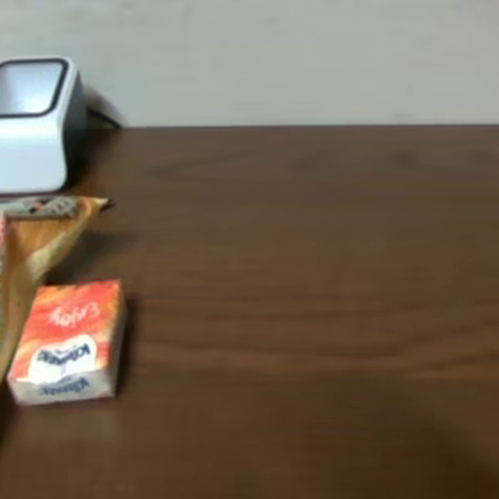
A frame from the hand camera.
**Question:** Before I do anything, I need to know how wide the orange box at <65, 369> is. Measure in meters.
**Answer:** 0.05 m

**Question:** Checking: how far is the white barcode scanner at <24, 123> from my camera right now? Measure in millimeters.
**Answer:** 481 mm

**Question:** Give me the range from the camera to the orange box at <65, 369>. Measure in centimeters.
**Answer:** 29 cm

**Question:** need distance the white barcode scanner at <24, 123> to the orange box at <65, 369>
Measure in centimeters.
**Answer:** 26 cm

